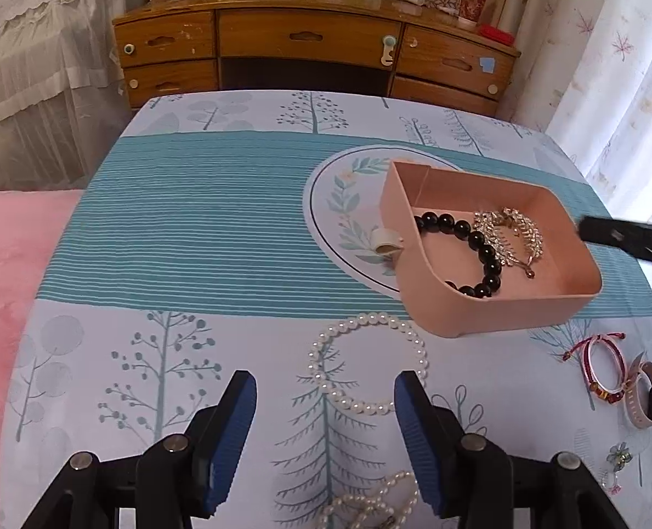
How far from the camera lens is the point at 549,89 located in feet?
1.996

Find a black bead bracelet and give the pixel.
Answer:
[478,248]

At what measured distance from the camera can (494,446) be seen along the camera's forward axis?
0.068 meters

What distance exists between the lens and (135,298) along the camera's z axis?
215 mm

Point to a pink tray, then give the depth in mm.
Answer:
(522, 308), 198 mm

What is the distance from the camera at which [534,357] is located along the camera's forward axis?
0.705 feet

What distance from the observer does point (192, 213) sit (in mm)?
269

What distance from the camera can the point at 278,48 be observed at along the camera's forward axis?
2.572 feet

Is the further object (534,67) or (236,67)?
(236,67)

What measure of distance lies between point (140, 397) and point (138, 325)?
0.052m

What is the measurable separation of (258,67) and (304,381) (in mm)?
917

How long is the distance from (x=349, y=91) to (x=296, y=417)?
92.4cm

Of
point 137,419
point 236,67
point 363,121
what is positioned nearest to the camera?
point 137,419

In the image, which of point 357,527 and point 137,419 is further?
point 137,419

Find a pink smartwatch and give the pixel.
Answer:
(648, 396)

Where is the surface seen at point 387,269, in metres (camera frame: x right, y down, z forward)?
(0.047, 0.003, 0.252)

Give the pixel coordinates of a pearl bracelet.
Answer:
(368,361)

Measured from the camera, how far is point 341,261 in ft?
0.828

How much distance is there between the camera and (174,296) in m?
0.220

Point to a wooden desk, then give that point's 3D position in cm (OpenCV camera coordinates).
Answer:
(313, 51), at (-3.3, -58.3, 79.1)

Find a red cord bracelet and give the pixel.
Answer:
[604,369]

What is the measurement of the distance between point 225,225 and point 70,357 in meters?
0.160

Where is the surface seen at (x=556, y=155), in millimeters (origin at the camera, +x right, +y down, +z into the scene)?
(371, -183, 432)
